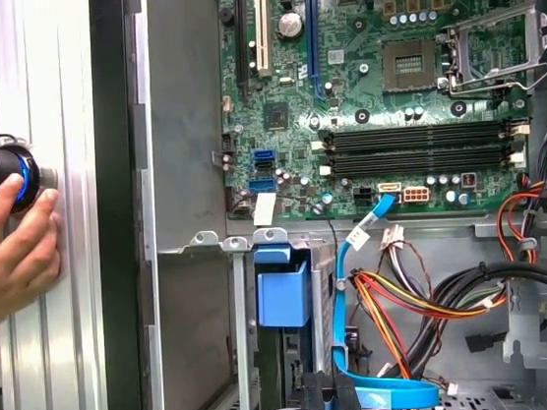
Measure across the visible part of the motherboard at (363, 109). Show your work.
True size ≈ 24.6 cm
Opposite edges: (222, 109), (529, 109)
Size in the image = 529 − 222 = 307 px
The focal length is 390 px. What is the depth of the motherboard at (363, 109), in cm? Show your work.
Distance = focal length × true size ÷ size in the image = 390 × 24.6 ÷ 307 = 31.3 cm
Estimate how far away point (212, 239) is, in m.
0.194
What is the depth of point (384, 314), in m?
0.265
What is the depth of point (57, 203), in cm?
39.6
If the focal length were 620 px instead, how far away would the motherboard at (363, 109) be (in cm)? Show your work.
Distance = focal length × true size ÷ size in the image = 620 × 24.6 ÷ 307 = 49.7 cm
